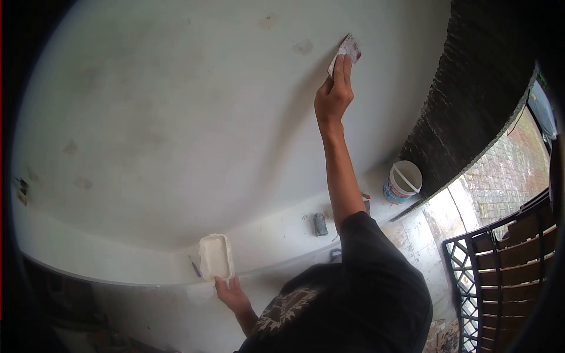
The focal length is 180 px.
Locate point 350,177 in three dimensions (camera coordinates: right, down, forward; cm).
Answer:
(13.6, -0.7, 37.2)

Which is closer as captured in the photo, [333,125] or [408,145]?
[333,125]

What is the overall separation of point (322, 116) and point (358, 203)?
7.77 inches

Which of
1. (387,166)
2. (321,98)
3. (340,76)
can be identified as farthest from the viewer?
(387,166)

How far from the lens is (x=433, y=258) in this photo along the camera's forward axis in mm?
1107

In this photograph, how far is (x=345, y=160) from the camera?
0.365 m

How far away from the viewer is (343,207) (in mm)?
373

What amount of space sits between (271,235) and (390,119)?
99.1 centimetres

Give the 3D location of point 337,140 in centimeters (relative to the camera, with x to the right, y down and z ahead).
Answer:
(10.3, -8.3, 35.5)

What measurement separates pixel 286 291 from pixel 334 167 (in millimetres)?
342

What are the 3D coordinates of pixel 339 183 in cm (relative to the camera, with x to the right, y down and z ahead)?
(11.0, 0.6, 37.1)

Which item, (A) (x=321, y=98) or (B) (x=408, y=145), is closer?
(A) (x=321, y=98)

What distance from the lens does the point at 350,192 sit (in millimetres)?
365

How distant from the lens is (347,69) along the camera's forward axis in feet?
0.970

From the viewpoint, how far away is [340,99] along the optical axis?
0.976 feet

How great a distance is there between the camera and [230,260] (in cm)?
45.6

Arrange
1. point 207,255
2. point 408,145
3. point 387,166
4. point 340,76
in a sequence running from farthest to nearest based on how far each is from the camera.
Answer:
point 387,166 > point 408,145 > point 207,255 > point 340,76

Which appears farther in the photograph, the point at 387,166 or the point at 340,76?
the point at 387,166

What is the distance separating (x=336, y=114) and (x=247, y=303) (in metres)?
0.518

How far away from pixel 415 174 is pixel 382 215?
0.288m

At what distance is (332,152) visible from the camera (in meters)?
0.365

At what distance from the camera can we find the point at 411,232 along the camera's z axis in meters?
1.263

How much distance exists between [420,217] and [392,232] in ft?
1.094
